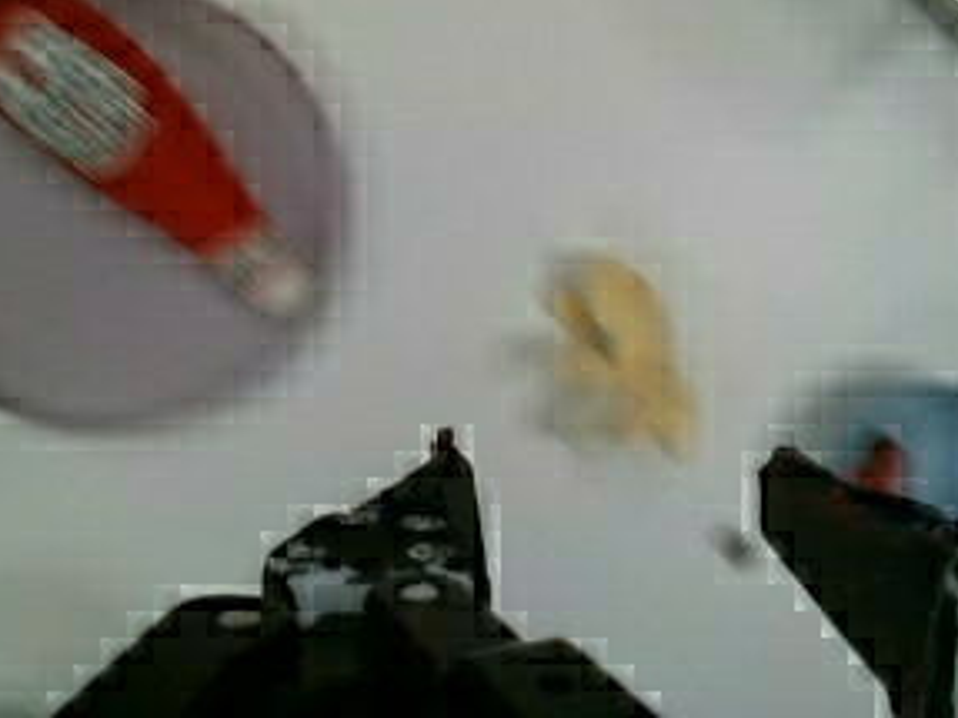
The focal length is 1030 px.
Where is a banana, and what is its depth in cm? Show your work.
Location: (619, 355)
Opposite edges: (582, 263), (640, 444)
Size in the image = √((640 - 582)² + (444 - 263)²) = 190 px
Actual size ≈ 10.5 cm
Depth = focal length × actual size / size in the image = 1030 × 10.5 / 190 = 56.9 cm
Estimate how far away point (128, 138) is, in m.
0.51
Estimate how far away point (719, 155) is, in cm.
57.6
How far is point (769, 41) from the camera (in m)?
0.58
